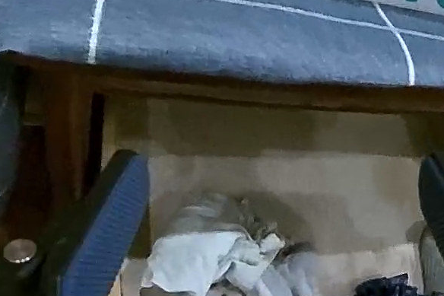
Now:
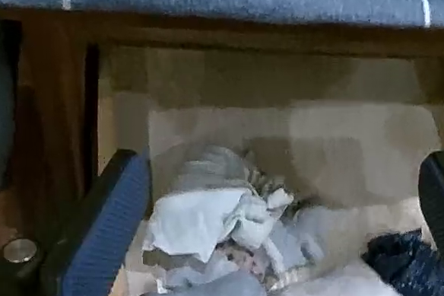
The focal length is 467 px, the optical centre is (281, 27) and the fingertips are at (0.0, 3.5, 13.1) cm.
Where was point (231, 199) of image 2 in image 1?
[226, 242]
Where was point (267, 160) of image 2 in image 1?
[261, 207]
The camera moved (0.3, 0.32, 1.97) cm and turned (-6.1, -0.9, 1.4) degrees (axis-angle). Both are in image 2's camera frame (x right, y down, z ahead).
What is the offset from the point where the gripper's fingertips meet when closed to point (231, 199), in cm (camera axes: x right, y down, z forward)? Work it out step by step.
In image 1: (226, 242)
Lens distortion: too large to triangulate
Estimated depth ≈ 28.3 cm
Right of the camera ≈ -3.2 cm
Down from the camera ≈ 11.0 cm
Offset = (right, down, depth) − fingertips = (-3.2, 11.0, 28.3) − (0.0, 3.5, 13.1) = (-3.2, 7.5, 15.2) cm
Would the fingertips close on that exact spot? no
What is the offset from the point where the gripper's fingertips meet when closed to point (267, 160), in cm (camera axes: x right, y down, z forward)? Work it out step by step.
In image 1: (261, 207)
Lens distortion: too large to triangulate
Estimated depth ≈ 36.2 cm
Right of the camera ≈ -1.1 cm
Down from the camera ≈ 10.6 cm
Offset = (right, down, depth) − fingertips = (-1.1, 10.6, 36.2) − (0.0, 3.5, 13.1) = (-1.1, 7.1, 23.1) cm
Would the fingertips close on that exact spot? no
